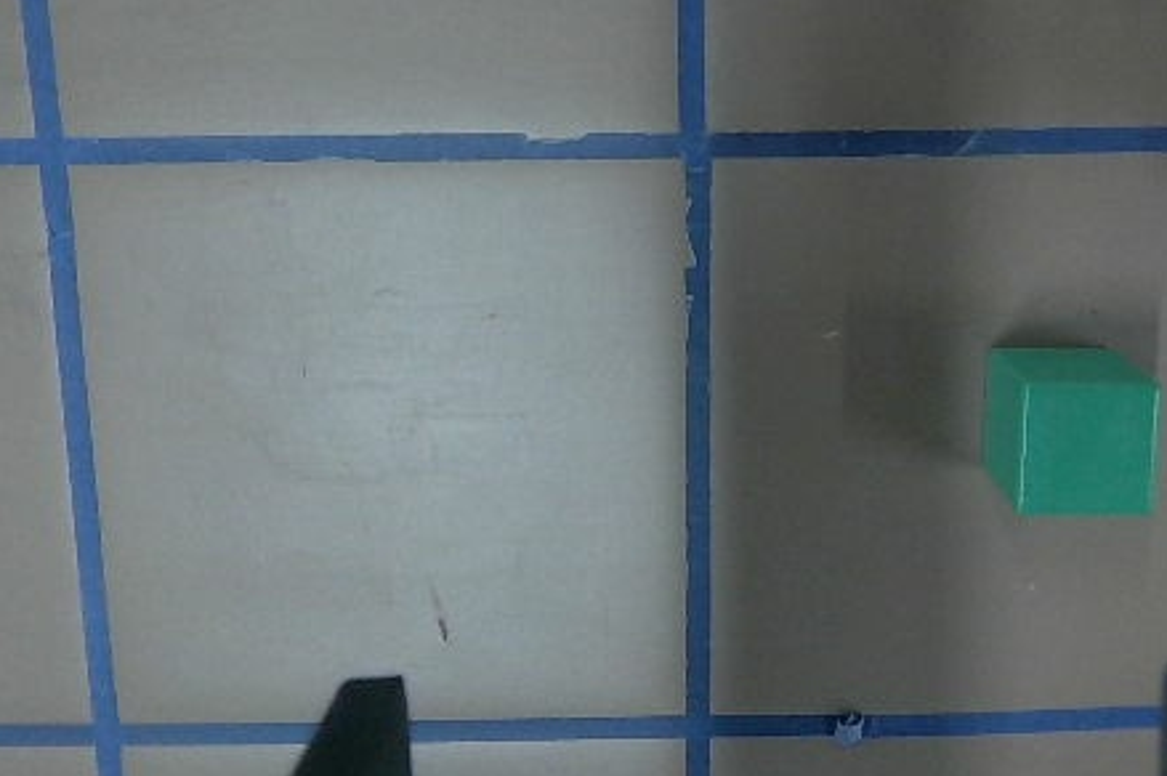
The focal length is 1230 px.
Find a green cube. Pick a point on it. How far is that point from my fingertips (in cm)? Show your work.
Where the fingertips would meet: pixel (775, 696), depth ≈ 16.0 cm
Green cube: pixel (1072, 410), depth ≈ 43.0 cm
Ahead = object depth - fingertip depth = 43.0 - 16.0 = 27.0 cm
Right of the fingertips ≈ 12.4 cm
Down from the fingertips ≈ -0.3 cm
Straight-line distance = √(ahead² + right² + down²) = √(27.0² + 12.4² + (-0.3)²) = 29.7 cm
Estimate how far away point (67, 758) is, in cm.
50.1
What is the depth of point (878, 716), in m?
0.50
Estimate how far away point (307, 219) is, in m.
0.46
